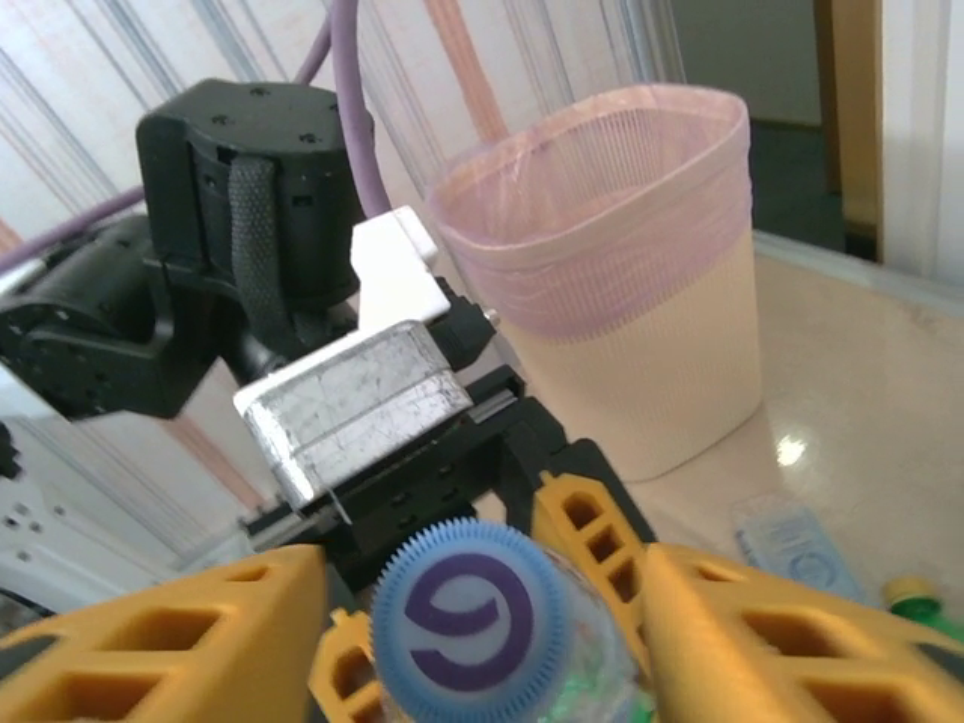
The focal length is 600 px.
In which direction, left or right, would the green bottle seen at x=912, y=598 need to slide to be horizontally centred in this wrist-camera image?
Left

Is the green bottle seen at x=912, y=598 on the right-hand or left-hand side of the blue-capped bottle seen at x=490, y=633 in this picture?
Right

is the blue-capped bottle seen at x=490, y=633 closer to the camera than the green bottle seen at x=912, y=598 or farther? one word please
Closer

